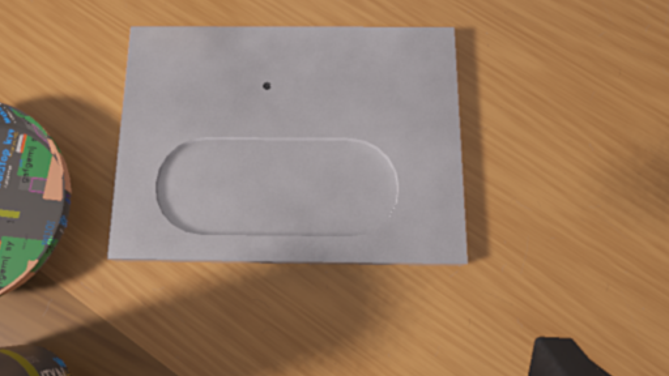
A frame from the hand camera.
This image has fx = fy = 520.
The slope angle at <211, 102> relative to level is 0 degrees.
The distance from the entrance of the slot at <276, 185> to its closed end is 0.4 cm.
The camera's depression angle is 76 degrees.
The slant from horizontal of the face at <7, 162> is 0 degrees.
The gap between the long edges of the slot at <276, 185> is 5.2 cm.
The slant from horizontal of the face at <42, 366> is 90 degrees.
